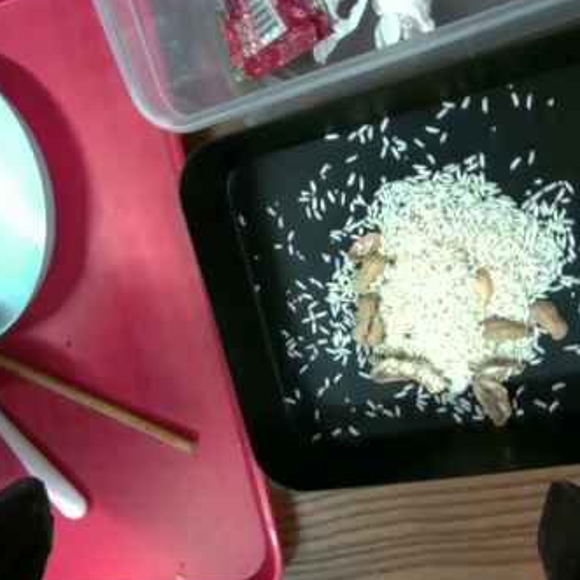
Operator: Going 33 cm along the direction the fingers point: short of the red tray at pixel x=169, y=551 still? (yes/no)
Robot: no
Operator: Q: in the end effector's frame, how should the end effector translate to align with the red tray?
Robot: Translate 8.6 cm left and 24.1 cm down.
